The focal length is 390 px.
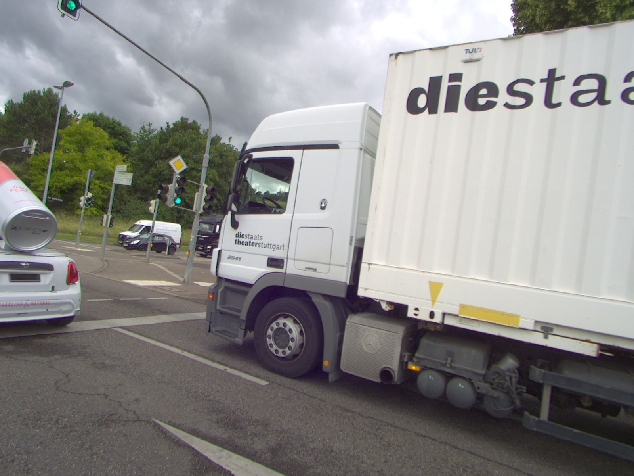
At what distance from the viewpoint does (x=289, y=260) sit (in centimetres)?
474

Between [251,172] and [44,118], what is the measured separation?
177 feet

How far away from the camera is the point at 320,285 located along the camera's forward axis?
4503mm

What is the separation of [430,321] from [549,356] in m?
1.31

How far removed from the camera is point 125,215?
50.0m

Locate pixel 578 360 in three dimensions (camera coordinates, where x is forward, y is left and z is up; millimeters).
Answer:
(3959, -2571, -1166)

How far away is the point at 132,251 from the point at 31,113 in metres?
35.4

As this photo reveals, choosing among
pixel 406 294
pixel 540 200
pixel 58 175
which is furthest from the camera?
pixel 58 175

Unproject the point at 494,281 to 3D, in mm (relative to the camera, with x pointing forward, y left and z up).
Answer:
(3674, -1625, -387)

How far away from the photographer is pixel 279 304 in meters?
5.30

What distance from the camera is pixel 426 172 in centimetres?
406

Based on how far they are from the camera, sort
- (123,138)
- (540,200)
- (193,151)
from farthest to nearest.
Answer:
(123,138) → (193,151) → (540,200)

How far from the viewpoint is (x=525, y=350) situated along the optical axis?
4.21 m

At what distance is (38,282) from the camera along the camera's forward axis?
14.4ft

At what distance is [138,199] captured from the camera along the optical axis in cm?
5398

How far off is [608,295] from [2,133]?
58.9 m

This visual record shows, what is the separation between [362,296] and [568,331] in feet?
6.07

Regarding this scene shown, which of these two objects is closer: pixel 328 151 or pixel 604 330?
pixel 604 330

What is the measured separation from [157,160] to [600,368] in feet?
194

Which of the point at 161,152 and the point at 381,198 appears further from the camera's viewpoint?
the point at 161,152

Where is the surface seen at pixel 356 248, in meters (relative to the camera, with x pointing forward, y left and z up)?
(4.35, -0.44, -0.11)

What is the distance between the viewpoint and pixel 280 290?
4.73m

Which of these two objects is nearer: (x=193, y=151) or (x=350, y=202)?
(x=350, y=202)
